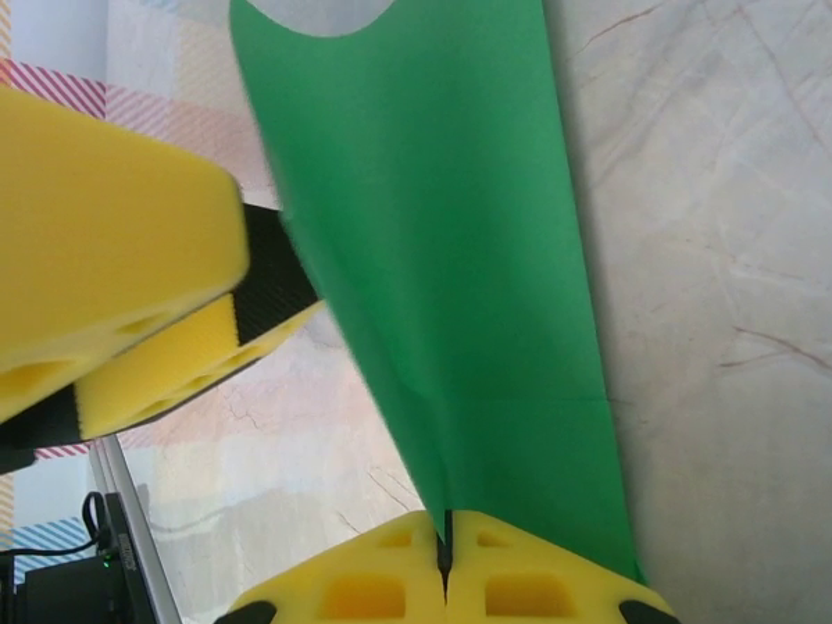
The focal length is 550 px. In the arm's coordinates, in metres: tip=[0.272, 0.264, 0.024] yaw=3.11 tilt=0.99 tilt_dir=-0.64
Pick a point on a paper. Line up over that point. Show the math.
Paper: at (445, 250)
Where the gripper would land: (507, 525)
Gap right in the image ≈ -0.009 m
Gap up in the image ≈ 0.052 m
Image right, in the arm's axes = (cos(yaw), sin(yaw)) = (cos(3.11), sin(3.11)) = (-1.000, 0.032)
Image up, in the arm's axes = (-sin(yaw), cos(yaw)) = (-0.032, -1.000)
Move = gap right * image right + gap up * image up = -0.009 * (-1.000, 0.032) + 0.052 * (-0.032, -1.000) = (0.007, -0.052) m
Goal = tip + move = (0.272, 0.264) + (0.007, -0.052) = (0.279, 0.212) m
Distance to move = sqrt(0.007^2 + (-0.052)^2) = 0.052 m
Already lined up (within 0.02 m)? 0.052 >= 0.02, so no
